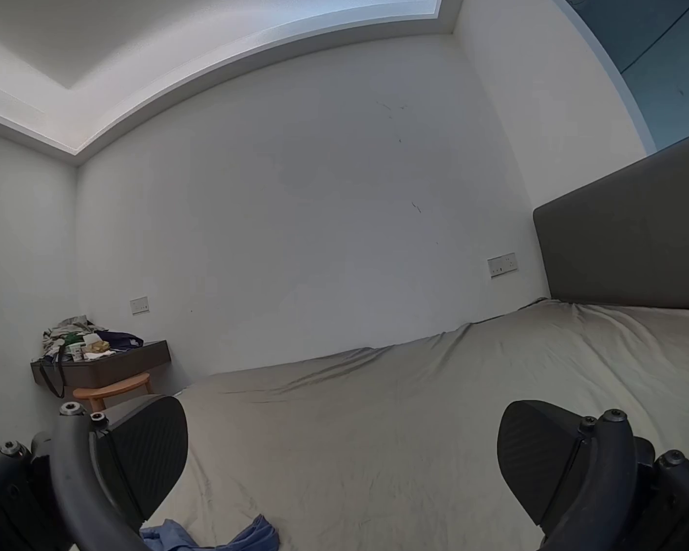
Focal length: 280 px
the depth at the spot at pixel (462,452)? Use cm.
Approx. 42.5 cm.

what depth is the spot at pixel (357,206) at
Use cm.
Approx. 140.1 cm.

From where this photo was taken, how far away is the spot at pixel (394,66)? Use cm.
Approx. 139.1 cm.

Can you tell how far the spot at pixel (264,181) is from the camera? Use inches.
Approx. 56.9 in.

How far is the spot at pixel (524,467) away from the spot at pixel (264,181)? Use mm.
Approx. 1581 mm.

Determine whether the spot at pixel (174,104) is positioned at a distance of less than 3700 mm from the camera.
Yes.

